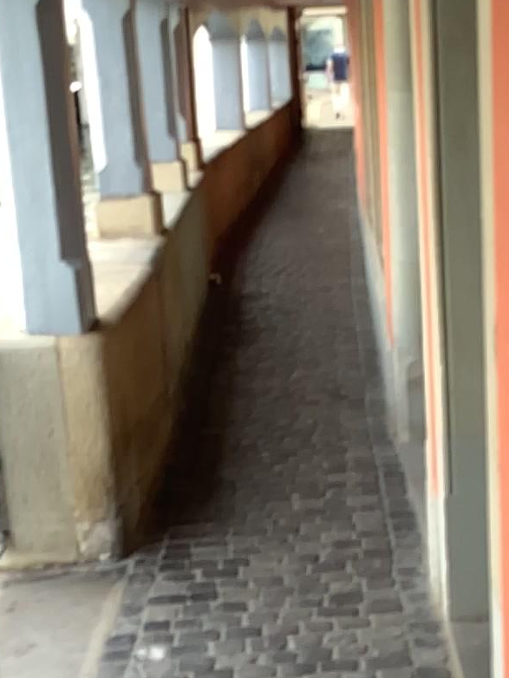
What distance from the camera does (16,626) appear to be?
13.3 feet

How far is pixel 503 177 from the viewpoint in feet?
6.48

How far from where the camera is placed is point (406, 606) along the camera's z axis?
3931 millimetres

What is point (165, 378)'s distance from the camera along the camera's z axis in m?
5.03

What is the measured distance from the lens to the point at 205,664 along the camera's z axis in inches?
144

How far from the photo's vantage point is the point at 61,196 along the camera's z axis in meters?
4.31

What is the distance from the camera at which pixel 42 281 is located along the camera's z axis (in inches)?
169
